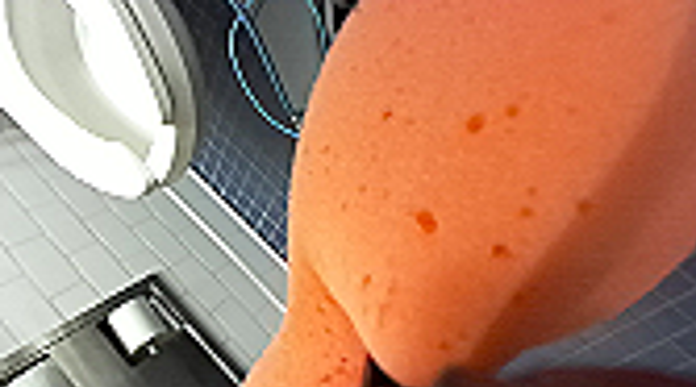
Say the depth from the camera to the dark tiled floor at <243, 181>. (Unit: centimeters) 100.5
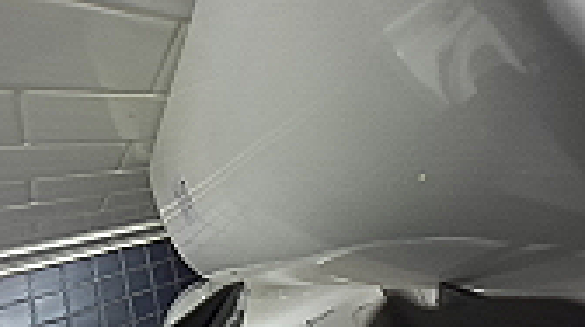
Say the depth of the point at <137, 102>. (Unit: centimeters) 26.6
